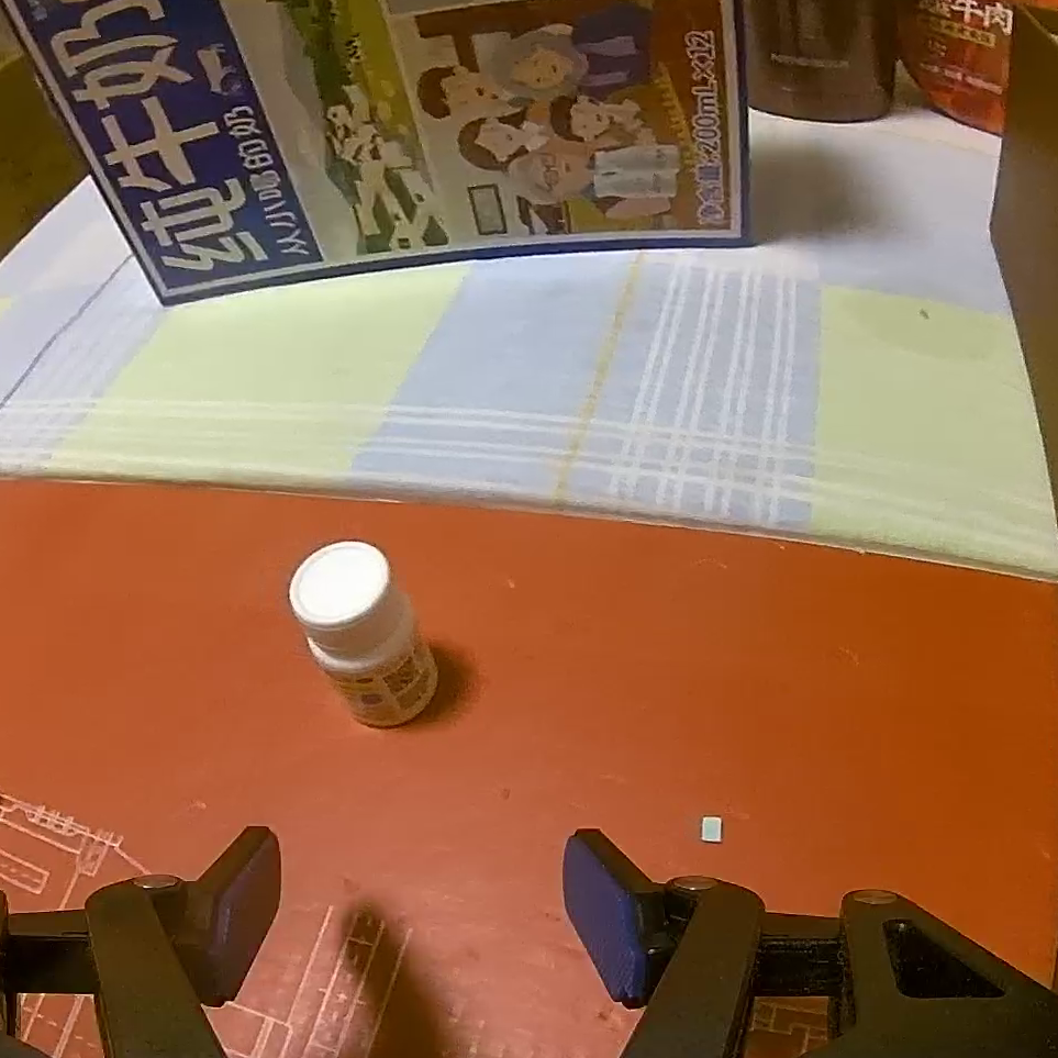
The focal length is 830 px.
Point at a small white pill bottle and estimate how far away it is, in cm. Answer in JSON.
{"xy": [359, 625], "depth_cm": 18.4}
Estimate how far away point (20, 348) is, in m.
0.39
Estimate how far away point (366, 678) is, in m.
0.20
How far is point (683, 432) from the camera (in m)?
0.25
